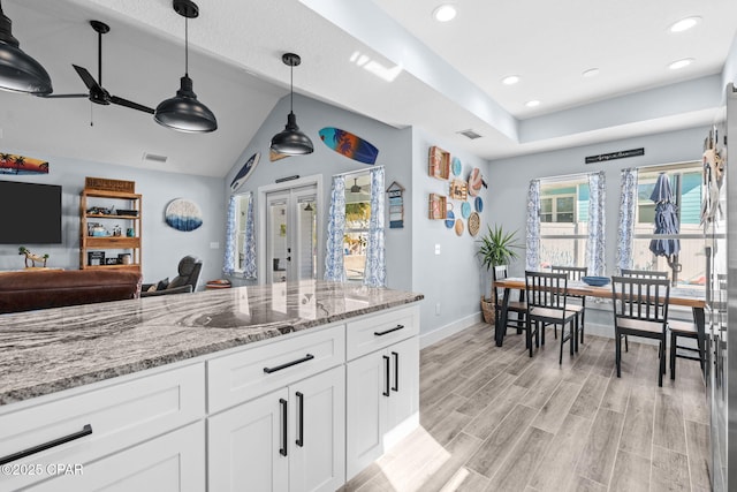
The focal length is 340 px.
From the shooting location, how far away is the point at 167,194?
21.0 ft

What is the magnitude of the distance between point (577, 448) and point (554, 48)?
3094 millimetres

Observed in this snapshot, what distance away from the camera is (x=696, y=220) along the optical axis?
396cm

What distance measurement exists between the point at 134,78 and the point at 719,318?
6104mm

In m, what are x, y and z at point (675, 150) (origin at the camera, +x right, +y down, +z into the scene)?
(3.61, -1.12, 4.03)

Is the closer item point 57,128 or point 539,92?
point 539,92

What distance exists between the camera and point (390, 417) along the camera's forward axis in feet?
6.28

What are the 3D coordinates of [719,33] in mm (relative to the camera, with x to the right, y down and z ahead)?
(2792, -1687, 2725)

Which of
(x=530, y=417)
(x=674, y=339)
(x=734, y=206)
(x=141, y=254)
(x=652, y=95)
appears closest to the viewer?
(x=734, y=206)

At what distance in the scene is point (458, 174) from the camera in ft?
15.6

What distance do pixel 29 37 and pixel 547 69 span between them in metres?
5.58

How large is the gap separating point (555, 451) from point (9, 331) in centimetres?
269

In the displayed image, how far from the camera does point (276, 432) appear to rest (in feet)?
4.33

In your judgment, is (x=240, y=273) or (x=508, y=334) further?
(x=240, y=273)

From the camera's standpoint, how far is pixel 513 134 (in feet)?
14.6

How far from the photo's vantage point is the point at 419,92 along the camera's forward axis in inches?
122

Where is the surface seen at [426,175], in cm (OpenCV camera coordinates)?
(70, -85, 414)

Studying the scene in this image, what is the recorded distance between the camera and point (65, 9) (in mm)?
3508

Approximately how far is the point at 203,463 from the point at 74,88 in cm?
545

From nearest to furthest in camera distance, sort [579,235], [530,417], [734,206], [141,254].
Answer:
[734,206], [530,417], [579,235], [141,254]

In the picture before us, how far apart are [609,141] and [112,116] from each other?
6931 millimetres

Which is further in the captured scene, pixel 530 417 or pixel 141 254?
pixel 141 254

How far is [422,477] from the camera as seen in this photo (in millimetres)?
1822
